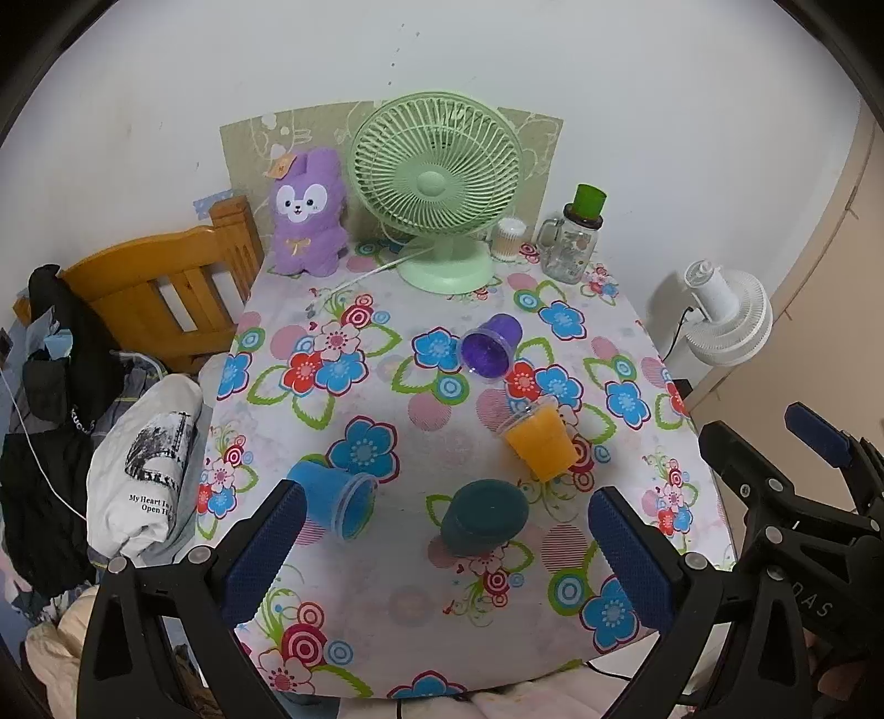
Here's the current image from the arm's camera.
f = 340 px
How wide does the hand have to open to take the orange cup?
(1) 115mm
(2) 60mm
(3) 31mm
2
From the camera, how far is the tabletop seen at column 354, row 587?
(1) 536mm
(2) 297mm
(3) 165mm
2
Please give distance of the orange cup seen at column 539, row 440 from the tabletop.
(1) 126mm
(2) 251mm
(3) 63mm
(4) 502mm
2
